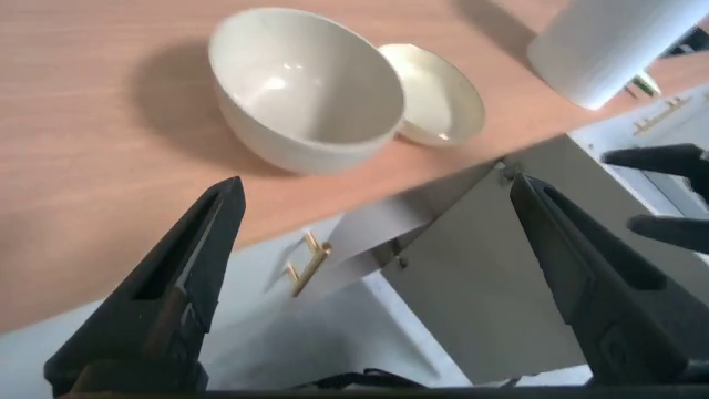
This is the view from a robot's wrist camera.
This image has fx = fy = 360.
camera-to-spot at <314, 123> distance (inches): 13
